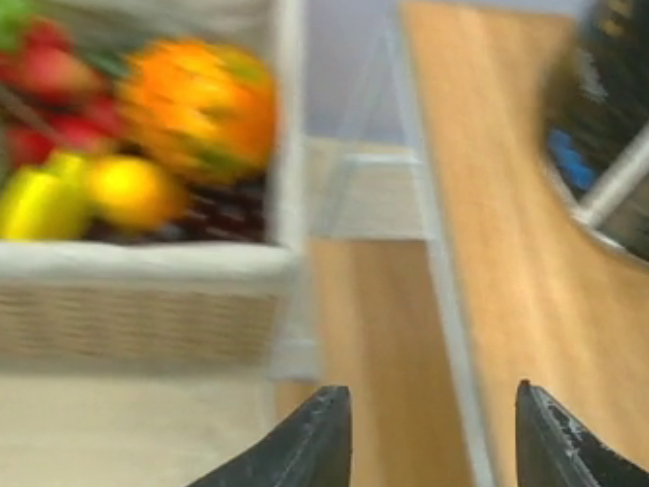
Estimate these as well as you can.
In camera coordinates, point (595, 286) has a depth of 22.4 cm.
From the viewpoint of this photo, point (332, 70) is 69.5 cm away.
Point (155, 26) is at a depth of 62.7 cm.
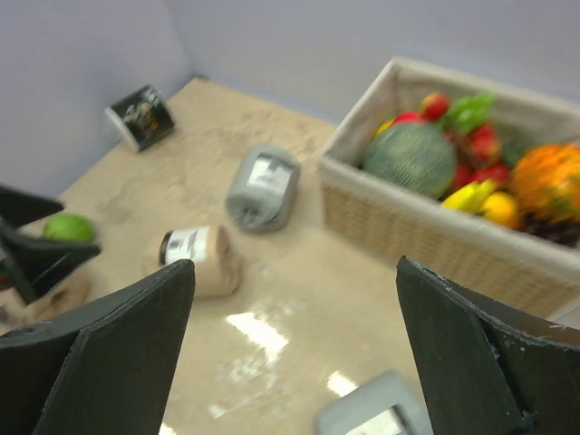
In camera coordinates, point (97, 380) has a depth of 7.8 cm.
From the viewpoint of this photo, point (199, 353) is 53.3 cm away.
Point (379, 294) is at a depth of 55.4 cm.
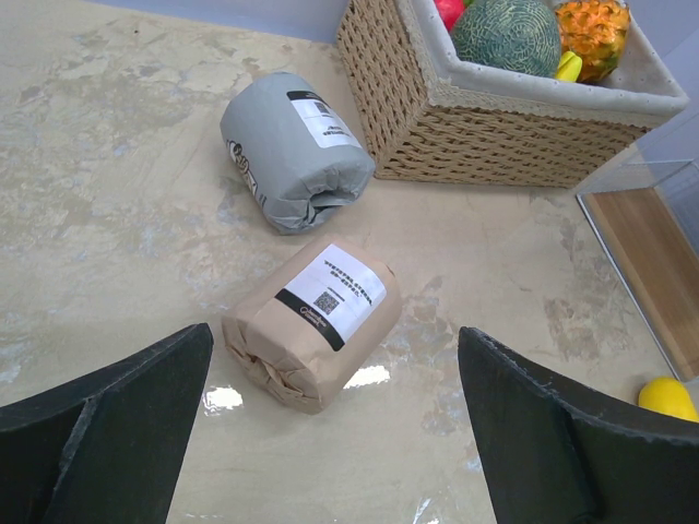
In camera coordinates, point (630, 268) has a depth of 61.0 cm.
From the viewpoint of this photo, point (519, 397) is 9.5 cm away.
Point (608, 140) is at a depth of 54.6 cm.
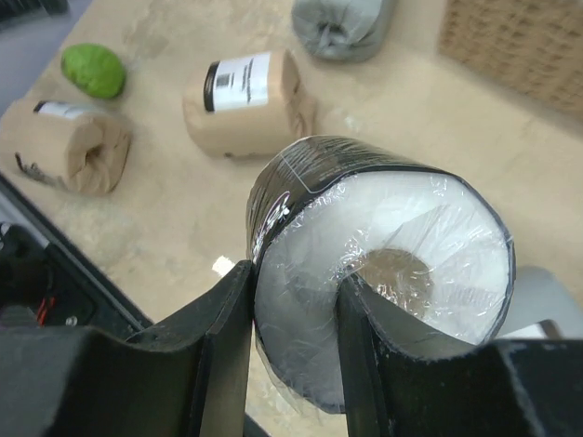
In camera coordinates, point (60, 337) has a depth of 3.4 cm.
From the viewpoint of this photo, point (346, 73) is 45.3 cm away.
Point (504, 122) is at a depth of 39.3 cm.
